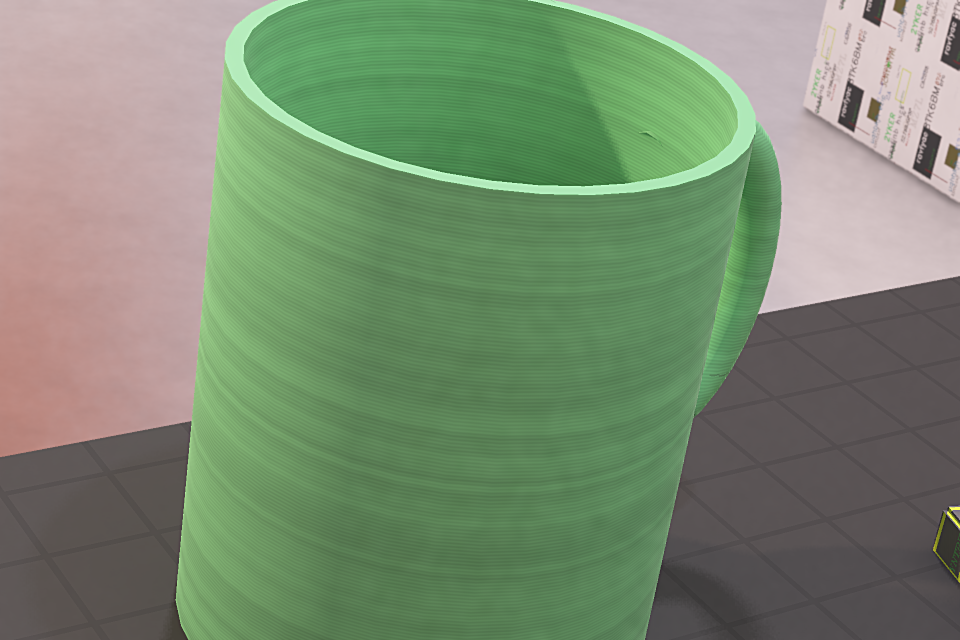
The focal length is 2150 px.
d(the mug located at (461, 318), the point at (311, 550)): 2 inches
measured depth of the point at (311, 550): 14 inches
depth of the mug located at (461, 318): 13 inches
